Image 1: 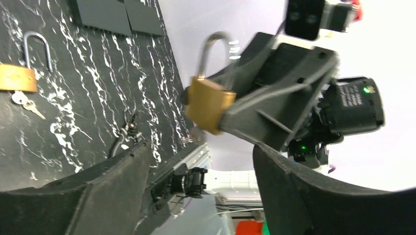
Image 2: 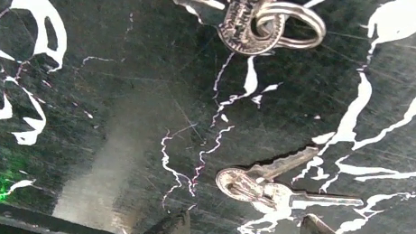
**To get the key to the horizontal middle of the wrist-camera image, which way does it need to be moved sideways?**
left

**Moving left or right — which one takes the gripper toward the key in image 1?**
left

